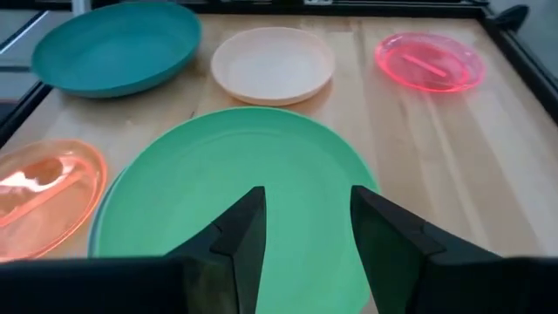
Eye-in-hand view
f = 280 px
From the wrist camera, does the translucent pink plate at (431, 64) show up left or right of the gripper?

Right, that's it.

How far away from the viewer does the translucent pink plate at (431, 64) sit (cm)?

The camera is 44.8 cm from the translucent pink plate at (431, 64).

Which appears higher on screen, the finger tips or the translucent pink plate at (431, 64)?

The translucent pink plate at (431, 64) is higher in the photo.

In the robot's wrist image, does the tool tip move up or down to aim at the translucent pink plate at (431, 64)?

Shift up, then it points at the translucent pink plate at (431, 64).

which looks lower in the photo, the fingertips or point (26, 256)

Point (26, 256) is lower in the photo.

